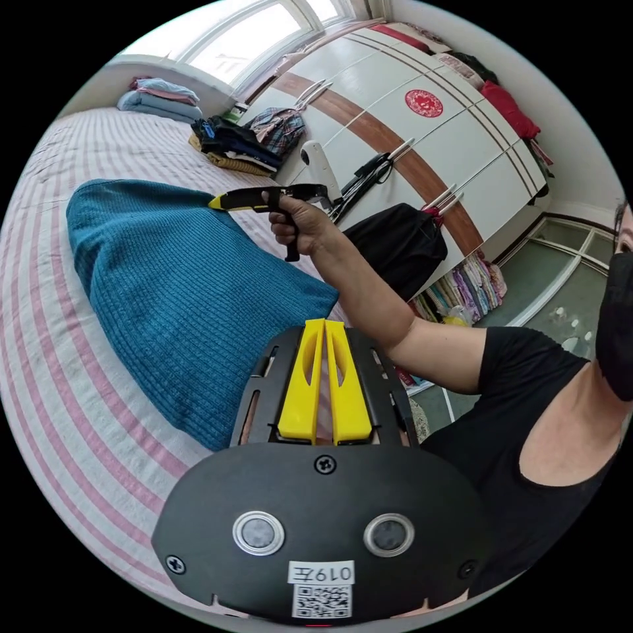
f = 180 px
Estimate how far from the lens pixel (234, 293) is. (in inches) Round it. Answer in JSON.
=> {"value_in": 8}
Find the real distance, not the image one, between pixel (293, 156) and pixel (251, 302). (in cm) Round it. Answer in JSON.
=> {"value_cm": 178}
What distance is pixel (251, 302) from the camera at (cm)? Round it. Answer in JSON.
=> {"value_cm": 20}
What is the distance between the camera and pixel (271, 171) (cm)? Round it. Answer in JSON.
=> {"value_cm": 74}
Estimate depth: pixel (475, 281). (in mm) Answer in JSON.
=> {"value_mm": 1412}
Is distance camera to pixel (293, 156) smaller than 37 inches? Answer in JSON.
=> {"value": false}
